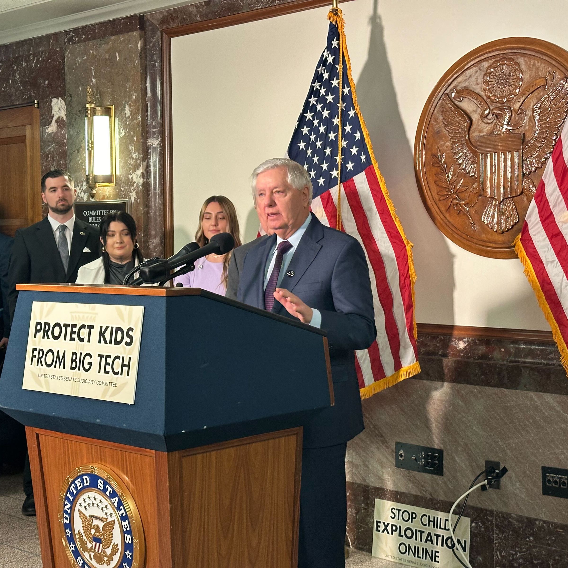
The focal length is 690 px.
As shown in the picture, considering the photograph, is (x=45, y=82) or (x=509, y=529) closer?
(x=509, y=529)

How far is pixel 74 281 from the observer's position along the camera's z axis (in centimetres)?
392

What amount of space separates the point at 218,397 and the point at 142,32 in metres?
3.54

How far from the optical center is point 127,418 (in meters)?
1.29

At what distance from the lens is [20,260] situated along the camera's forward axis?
3928 millimetres

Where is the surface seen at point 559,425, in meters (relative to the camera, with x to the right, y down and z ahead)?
(1.19, 0.62, 2.98)

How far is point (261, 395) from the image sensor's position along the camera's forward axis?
4.67 feet

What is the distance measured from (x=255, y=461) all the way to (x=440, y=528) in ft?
6.82

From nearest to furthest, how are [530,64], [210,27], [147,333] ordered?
[147,333]
[530,64]
[210,27]

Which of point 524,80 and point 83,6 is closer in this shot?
point 524,80

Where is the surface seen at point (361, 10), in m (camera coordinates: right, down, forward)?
(0.39, -1.40, 3.53)

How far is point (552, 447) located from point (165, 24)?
10.6 ft

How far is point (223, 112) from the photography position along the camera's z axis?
405cm

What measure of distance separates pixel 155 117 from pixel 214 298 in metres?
3.15

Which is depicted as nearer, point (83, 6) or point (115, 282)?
point (115, 282)

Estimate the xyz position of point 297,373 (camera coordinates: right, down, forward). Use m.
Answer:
(0.03, 0.20, 1.51)

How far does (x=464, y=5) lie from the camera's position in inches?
127

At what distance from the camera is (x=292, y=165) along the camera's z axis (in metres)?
2.16

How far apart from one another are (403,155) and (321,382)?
2108 millimetres

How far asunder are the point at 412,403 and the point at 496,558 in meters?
0.78

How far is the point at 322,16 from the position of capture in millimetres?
3668

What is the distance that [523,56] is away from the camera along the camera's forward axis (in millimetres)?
3076

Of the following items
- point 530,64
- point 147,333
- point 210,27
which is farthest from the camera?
point 210,27
